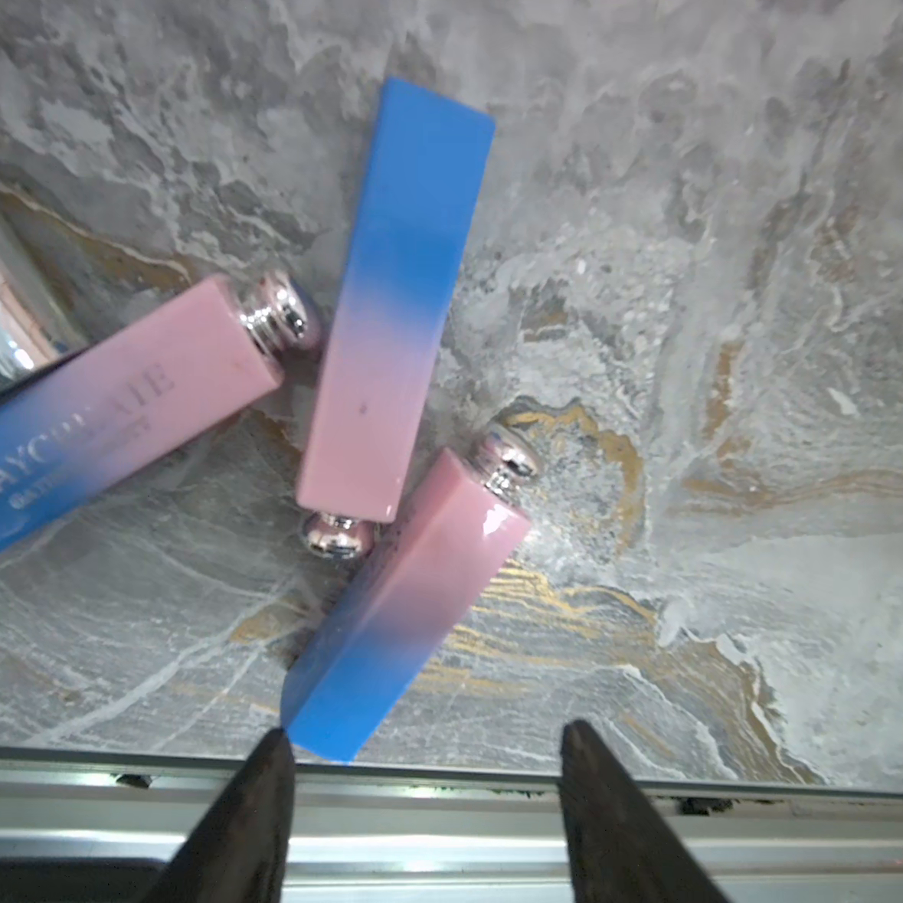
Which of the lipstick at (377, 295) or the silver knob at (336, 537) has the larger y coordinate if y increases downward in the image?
the silver knob
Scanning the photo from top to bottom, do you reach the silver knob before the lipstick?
no
